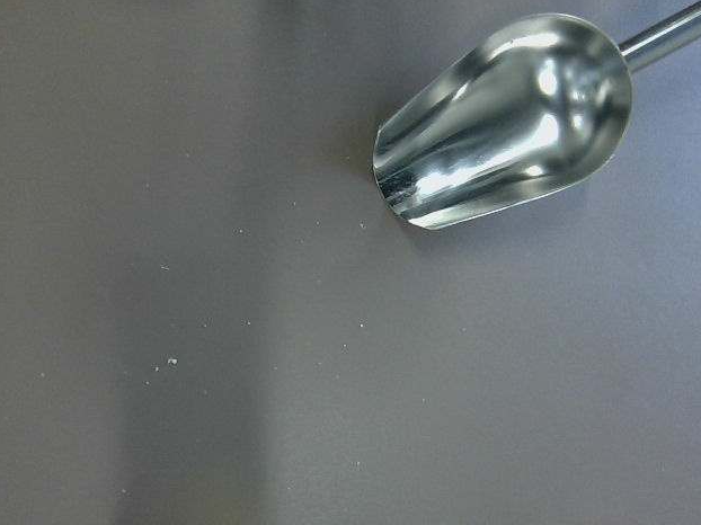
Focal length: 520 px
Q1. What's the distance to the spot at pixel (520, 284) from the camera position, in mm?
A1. 333

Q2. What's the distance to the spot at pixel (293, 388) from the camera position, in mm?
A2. 328

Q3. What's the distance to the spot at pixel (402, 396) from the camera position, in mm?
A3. 331

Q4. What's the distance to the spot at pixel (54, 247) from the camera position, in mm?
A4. 319

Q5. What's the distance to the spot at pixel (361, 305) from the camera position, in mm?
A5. 329

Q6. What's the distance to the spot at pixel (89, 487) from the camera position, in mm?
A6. 323

